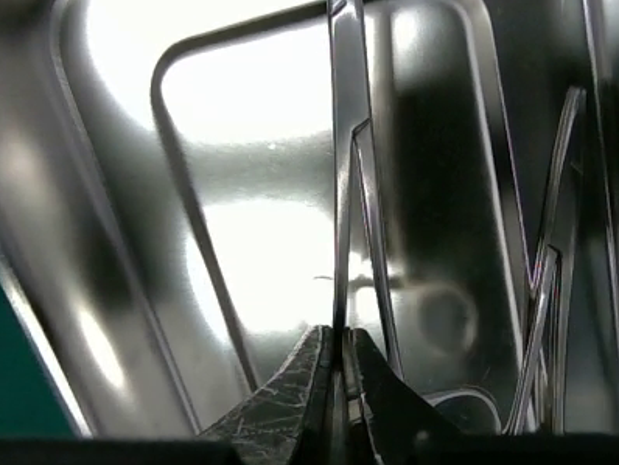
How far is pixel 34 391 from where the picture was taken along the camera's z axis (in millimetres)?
221

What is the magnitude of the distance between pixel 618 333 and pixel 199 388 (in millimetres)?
135

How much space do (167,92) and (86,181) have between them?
3.7cm

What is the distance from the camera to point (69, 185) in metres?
0.182

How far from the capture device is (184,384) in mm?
210

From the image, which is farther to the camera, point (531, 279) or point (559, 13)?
point (531, 279)

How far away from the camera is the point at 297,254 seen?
18.6 cm

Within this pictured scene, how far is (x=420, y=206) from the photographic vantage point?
0.574 feet

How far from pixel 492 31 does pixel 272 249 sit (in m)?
0.087

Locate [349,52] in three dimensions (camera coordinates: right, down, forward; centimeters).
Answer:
(1.0, -4.6, 15.7)

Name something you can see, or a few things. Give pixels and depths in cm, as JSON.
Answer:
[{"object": "tray floor", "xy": [234, 193], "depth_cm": 18.3}, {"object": "thin silver instrument", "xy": [339, 115], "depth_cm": 16.0}]

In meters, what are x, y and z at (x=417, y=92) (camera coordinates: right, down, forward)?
(0.029, -0.037, 0.164)

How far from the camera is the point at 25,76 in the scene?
0.550ft

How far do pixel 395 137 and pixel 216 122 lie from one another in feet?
0.166

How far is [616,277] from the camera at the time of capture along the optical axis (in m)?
0.171

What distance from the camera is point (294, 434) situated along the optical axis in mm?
80

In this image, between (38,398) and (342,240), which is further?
(38,398)
